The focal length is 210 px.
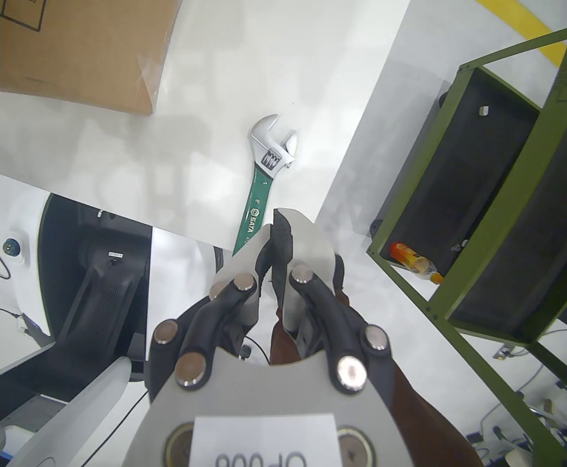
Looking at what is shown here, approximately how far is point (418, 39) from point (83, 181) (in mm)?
980

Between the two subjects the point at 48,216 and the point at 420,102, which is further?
the point at 420,102

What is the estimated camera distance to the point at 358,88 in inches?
6.68

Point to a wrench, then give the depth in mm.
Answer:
(266,176), 192 mm

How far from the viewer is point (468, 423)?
1.457 m

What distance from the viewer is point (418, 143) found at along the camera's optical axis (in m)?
0.751

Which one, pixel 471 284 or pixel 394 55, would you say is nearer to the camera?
pixel 471 284

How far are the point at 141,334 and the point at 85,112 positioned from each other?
2.384 feet

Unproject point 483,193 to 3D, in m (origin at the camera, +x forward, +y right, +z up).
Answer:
(0.700, 0.753, 0.121)

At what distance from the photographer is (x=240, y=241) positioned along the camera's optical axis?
0.211m

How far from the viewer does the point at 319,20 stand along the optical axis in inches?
6.04

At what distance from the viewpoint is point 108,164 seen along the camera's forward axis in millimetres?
196

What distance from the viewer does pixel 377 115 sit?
0.717 meters

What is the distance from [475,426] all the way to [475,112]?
2.415 metres

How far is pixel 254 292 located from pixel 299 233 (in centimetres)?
3.7

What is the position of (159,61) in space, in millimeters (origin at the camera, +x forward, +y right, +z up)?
(160, -90, 132)

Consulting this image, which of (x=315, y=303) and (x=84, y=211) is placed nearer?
(x=315, y=303)

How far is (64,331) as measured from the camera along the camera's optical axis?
1.813ft
